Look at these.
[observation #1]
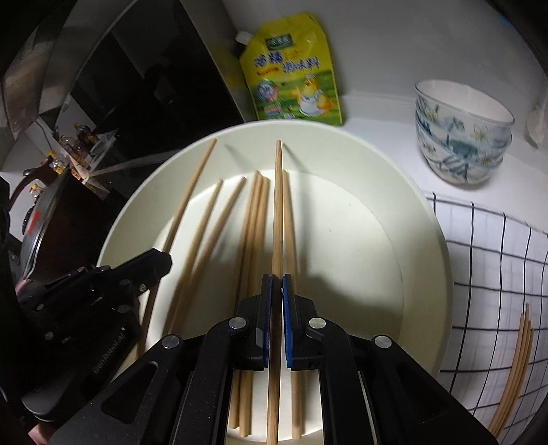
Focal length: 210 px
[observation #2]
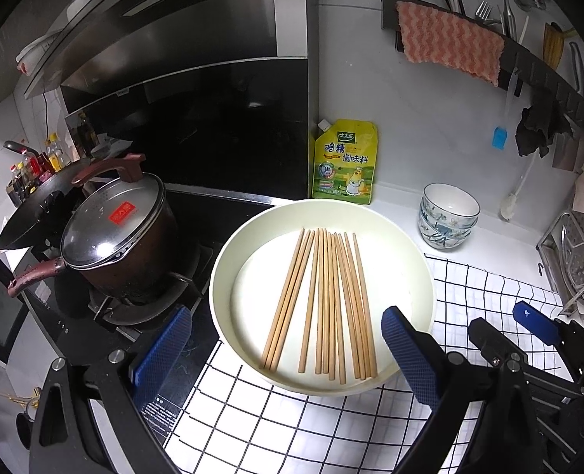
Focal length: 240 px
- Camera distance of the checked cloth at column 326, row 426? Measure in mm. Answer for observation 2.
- About 220 millimeters
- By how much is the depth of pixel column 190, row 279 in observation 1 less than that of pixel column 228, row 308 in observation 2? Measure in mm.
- 128 millimeters
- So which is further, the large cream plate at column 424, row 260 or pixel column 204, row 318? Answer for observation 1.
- Pixel column 204, row 318
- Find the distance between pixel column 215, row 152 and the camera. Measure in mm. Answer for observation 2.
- About 453 millimeters
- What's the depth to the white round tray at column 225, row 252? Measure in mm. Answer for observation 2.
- About 314 millimeters
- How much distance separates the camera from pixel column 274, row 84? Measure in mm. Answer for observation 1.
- About 239 millimeters
